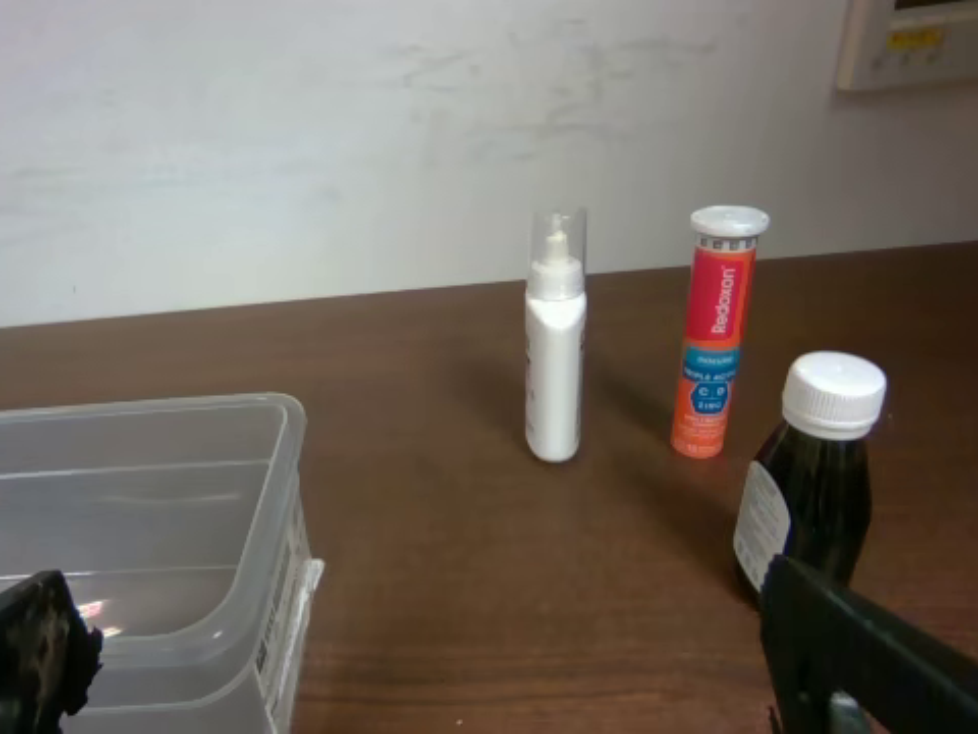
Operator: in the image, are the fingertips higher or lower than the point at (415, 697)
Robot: higher
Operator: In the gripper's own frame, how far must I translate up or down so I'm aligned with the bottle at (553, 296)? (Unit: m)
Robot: 0.038 m down
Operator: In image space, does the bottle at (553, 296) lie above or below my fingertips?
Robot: above
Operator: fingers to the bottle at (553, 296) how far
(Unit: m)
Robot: 0.269 m
